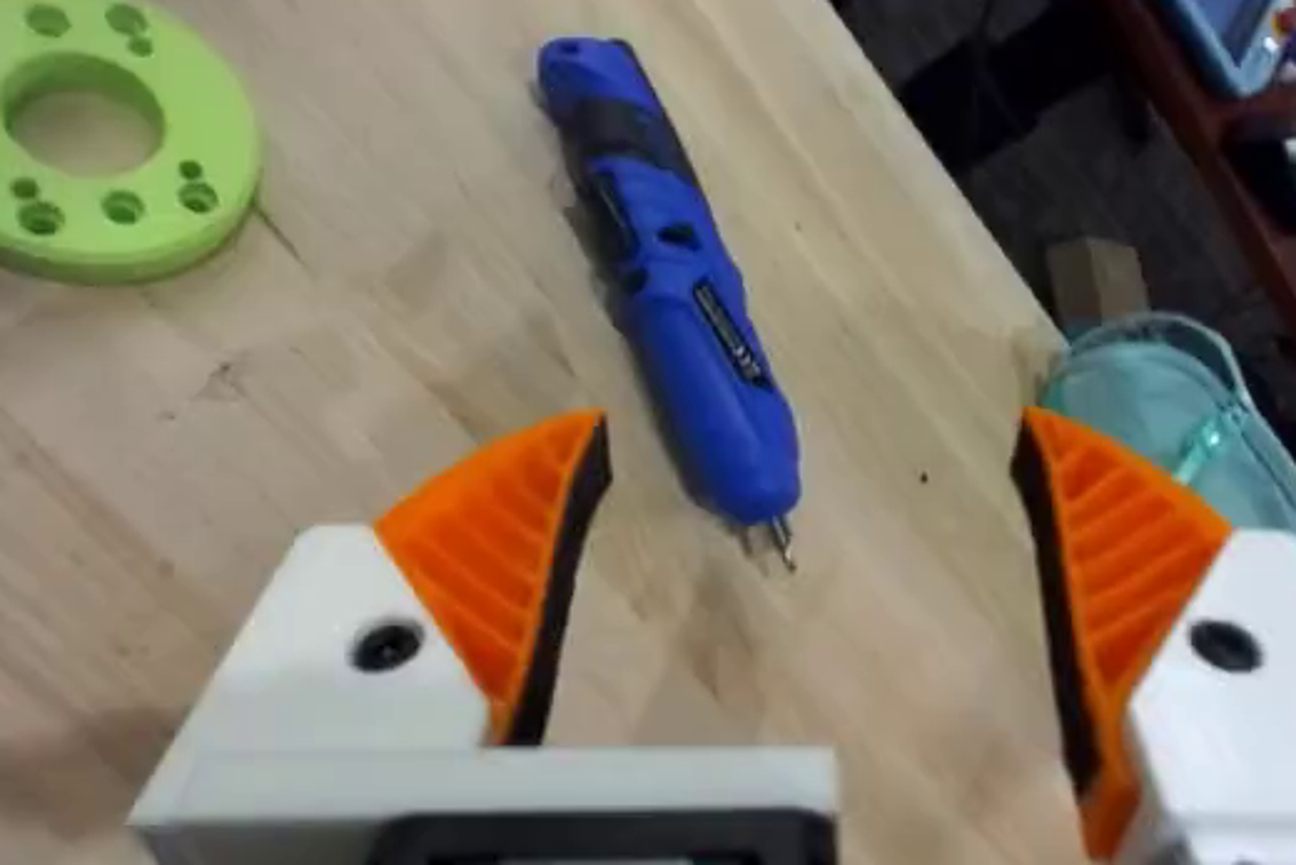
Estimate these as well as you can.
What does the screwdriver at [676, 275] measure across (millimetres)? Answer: 30 millimetres.
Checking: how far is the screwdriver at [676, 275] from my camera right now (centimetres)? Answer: 20.2 centimetres.
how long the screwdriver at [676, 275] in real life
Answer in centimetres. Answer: 11.6 centimetres.
